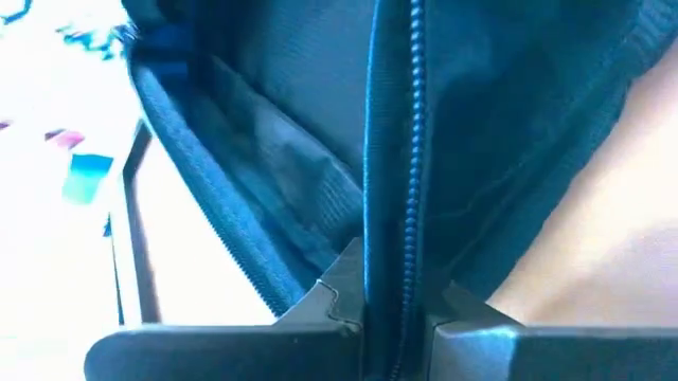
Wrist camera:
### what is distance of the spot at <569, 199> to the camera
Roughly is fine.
~11cm

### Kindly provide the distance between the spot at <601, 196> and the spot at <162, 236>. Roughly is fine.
~34cm

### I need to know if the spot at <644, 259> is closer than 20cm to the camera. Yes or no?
yes

